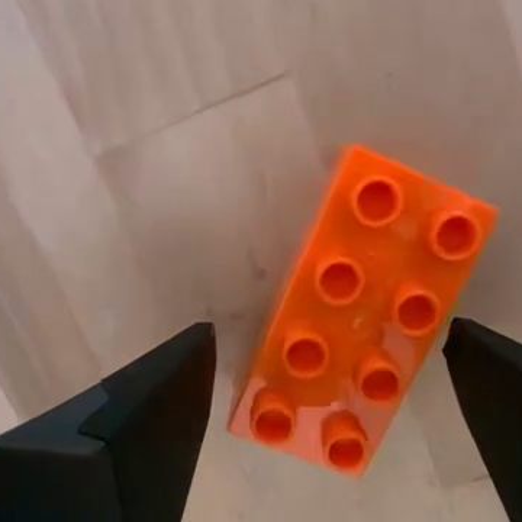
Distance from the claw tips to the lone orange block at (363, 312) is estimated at 2 cm.
